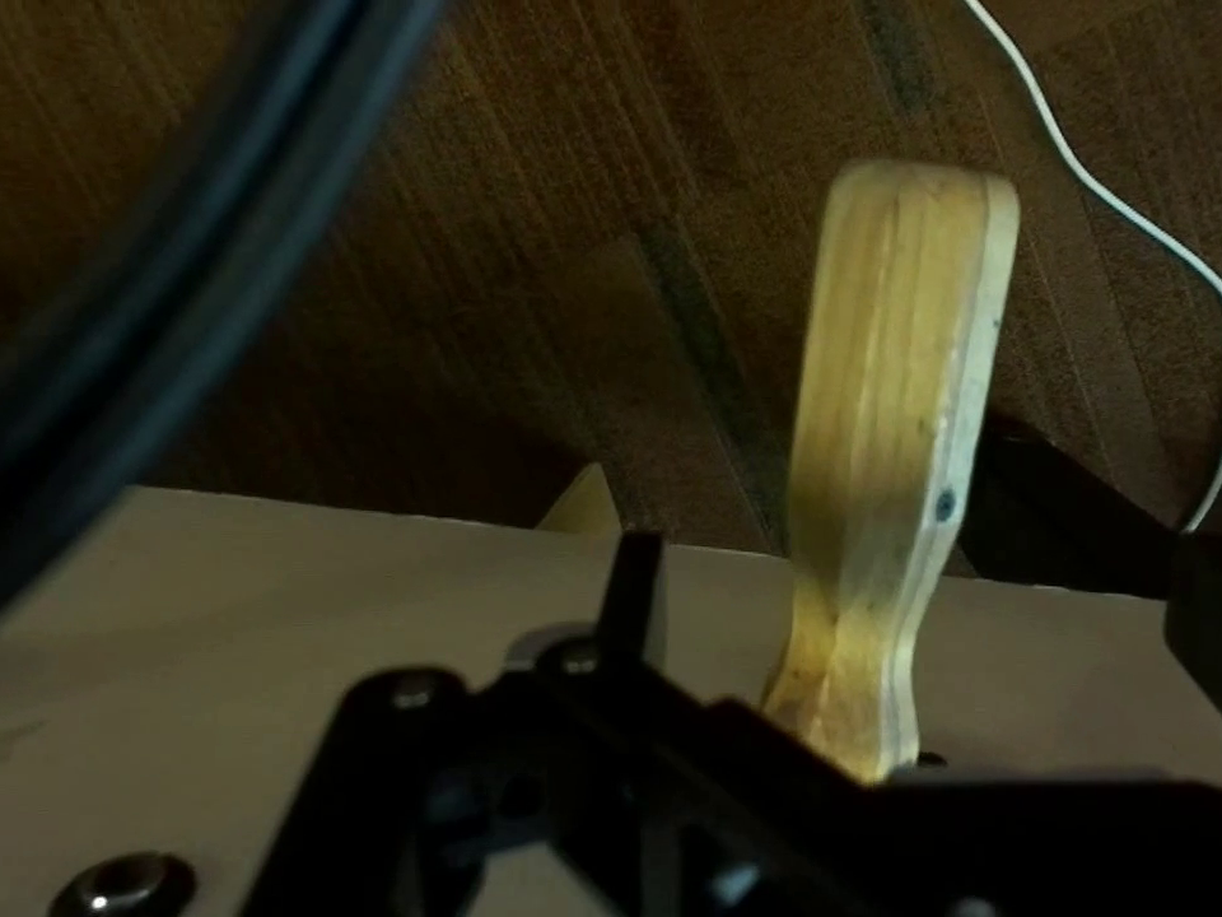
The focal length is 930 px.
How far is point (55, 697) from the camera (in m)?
0.285
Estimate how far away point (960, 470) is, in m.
0.177
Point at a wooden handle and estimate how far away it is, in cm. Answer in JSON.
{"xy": [919, 231], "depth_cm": 15.9}
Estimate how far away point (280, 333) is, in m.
1.015
